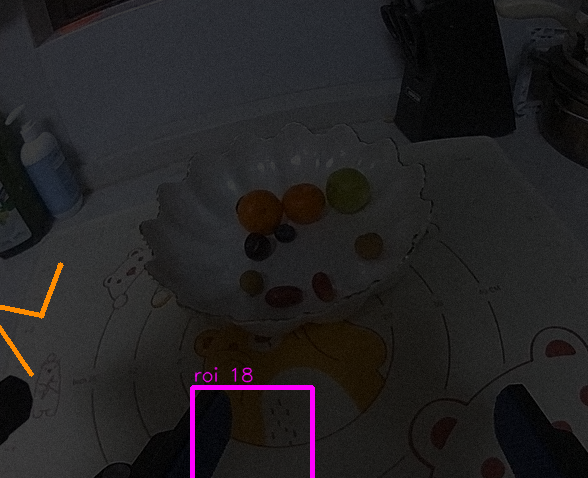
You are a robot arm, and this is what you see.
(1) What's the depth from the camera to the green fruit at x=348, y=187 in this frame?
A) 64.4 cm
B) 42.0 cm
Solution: B) 42.0 cm
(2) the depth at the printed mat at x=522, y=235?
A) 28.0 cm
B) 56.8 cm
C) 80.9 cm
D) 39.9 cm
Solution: D) 39.9 cm
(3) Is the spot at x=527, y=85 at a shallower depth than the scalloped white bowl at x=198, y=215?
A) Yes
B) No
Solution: B) No
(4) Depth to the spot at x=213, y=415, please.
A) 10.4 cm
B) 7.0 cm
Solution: A) 10.4 cm
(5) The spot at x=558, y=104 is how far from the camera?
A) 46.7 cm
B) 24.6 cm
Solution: A) 46.7 cm
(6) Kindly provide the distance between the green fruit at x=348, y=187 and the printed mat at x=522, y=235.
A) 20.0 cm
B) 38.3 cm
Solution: A) 20.0 cm
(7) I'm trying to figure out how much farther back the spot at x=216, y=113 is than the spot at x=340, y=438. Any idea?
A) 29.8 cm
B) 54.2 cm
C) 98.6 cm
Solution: A) 29.8 cm
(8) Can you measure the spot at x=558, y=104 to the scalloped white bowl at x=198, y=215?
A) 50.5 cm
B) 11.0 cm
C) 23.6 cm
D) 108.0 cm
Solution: A) 50.5 cm
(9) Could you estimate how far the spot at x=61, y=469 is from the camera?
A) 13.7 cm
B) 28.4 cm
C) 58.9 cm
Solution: B) 28.4 cm
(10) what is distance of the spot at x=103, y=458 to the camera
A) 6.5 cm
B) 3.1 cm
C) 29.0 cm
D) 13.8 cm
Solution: C) 29.0 cm
